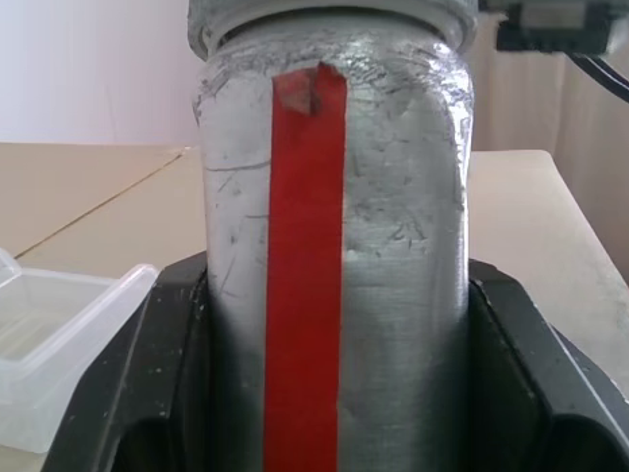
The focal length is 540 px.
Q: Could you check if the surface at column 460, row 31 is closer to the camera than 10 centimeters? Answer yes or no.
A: yes
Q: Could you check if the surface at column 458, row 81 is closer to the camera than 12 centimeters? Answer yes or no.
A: yes
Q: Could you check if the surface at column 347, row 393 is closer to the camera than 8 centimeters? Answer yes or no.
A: yes
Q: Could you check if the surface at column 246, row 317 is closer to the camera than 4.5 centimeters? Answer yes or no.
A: no
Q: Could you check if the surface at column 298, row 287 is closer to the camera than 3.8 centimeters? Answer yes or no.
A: no
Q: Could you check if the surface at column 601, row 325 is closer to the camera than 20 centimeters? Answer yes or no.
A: no
